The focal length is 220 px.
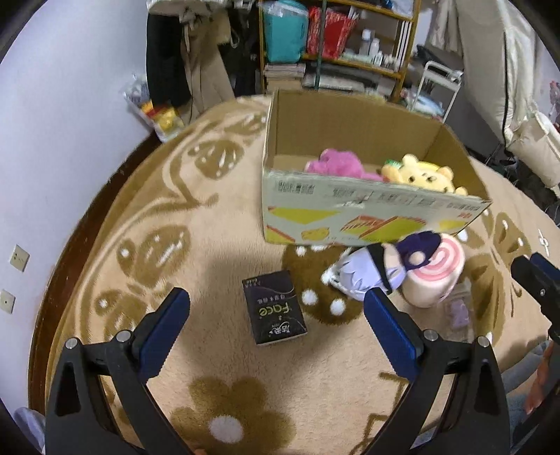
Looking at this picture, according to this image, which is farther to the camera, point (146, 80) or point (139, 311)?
point (146, 80)

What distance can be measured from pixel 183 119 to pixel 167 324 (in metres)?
1.093

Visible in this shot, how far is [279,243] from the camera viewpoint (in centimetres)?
24.0

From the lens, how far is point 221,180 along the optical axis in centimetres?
30.0

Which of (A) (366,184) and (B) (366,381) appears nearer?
(A) (366,184)

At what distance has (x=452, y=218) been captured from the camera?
173 millimetres

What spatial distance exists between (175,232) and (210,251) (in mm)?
60

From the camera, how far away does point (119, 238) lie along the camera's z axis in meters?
0.249

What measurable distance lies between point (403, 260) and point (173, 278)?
0.239 meters

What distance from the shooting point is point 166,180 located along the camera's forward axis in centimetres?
31.5

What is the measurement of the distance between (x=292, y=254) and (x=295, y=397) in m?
0.152

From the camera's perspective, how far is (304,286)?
0.216m

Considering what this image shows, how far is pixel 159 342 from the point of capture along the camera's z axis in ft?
0.226

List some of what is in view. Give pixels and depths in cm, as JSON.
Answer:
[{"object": "pink roll plush", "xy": [436, 280], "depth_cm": 16.3}, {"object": "purple-haired doll", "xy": [381, 270], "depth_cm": 16.7}, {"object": "black tissue pack", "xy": [274, 312], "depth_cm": 18.2}, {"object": "yellow bear plush", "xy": [425, 174], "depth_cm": 19.9}, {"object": "open cardboard box", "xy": [371, 210], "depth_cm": 17.1}]

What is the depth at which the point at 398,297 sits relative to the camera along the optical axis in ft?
0.682

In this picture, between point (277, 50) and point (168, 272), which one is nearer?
point (168, 272)

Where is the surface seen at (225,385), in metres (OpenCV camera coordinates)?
(-0.048, 0.148, 0.161)

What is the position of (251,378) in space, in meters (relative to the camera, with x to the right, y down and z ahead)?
(-0.024, 0.142, 0.167)
